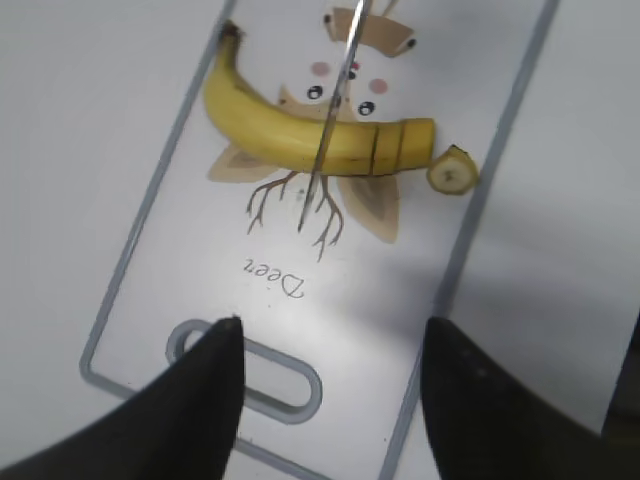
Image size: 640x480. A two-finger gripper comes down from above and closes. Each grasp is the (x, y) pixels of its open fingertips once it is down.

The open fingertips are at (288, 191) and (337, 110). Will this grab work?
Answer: Yes

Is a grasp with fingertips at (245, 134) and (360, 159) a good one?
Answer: No

